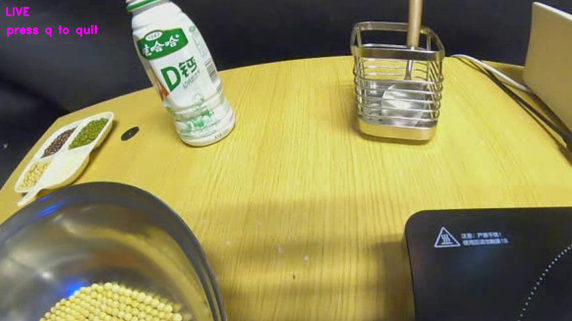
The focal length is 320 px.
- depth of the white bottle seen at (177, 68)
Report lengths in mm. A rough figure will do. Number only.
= 268
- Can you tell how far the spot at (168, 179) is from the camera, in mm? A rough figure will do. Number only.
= 299
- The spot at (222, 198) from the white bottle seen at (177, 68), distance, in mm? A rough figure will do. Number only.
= 144
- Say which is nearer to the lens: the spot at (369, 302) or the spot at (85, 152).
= spot at (369, 302)
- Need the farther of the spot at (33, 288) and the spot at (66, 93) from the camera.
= spot at (66, 93)
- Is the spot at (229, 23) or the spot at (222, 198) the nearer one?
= spot at (222, 198)
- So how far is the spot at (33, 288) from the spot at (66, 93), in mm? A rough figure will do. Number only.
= 560
